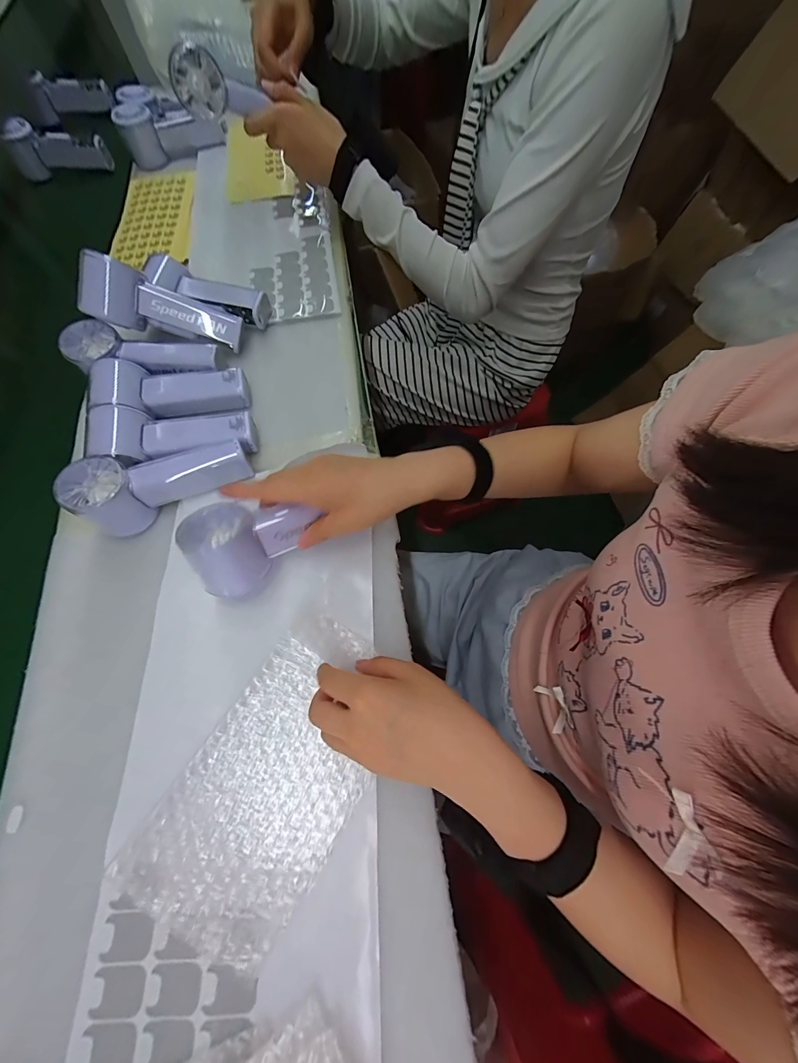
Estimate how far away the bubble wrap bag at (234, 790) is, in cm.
27.0
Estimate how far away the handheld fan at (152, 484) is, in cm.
34.5
